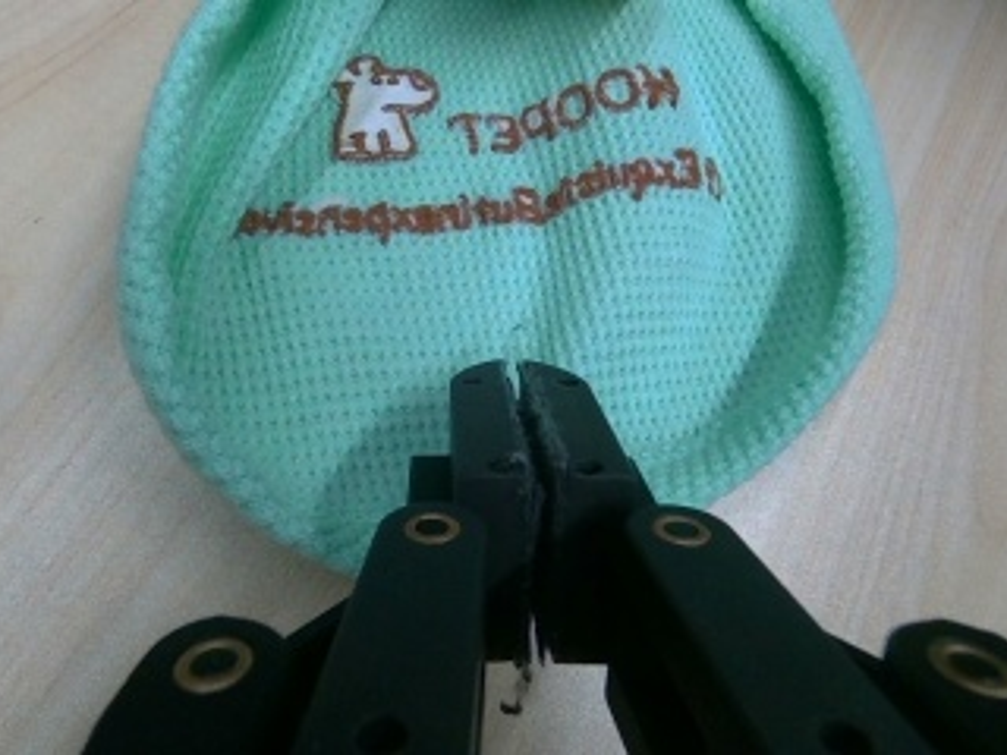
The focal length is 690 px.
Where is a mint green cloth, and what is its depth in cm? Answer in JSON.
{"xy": [454, 184], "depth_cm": 10.9}
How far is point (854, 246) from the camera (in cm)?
11.5
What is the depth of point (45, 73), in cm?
12.5
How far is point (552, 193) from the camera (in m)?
0.109
